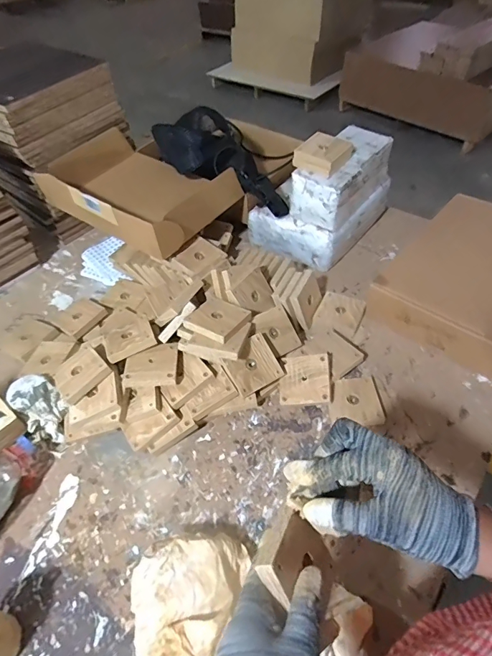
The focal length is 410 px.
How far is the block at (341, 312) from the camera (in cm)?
79.9
